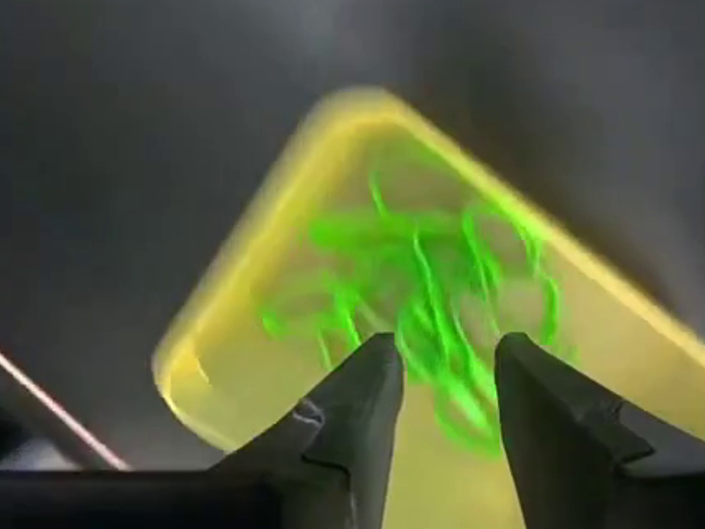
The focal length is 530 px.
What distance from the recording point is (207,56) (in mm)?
208

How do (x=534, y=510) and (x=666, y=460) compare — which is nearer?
(x=666, y=460)

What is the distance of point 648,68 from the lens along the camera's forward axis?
17.9cm

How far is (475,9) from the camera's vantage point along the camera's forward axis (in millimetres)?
184

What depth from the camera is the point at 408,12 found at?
18.8cm

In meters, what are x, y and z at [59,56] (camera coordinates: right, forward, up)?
(-0.113, 0.219, 0.081)

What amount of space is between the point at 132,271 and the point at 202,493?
0.232 m

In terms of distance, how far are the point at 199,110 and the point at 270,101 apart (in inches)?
1.15

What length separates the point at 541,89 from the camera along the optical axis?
0.188 meters

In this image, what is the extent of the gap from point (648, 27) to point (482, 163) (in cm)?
7.3

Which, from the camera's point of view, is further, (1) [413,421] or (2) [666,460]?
(1) [413,421]

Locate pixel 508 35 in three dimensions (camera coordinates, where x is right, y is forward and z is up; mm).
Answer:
(55, 184, 81)

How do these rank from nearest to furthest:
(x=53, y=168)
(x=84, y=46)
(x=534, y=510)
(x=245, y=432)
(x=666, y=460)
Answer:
(x=666, y=460), (x=534, y=510), (x=245, y=432), (x=84, y=46), (x=53, y=168)

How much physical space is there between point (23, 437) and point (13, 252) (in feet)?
0.371

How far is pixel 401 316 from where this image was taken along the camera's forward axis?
0.223 m

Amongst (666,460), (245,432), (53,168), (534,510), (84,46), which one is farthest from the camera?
(53,168)

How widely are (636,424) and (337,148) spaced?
0.541 ft

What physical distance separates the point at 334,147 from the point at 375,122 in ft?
0.061

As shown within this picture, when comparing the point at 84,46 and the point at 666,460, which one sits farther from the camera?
the point at 84,46

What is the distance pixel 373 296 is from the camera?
224mm

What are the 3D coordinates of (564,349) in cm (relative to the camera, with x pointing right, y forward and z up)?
(9.0, 21.9, -3.6)

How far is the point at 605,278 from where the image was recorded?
20.6 centimetres

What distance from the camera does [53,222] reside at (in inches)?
9.76
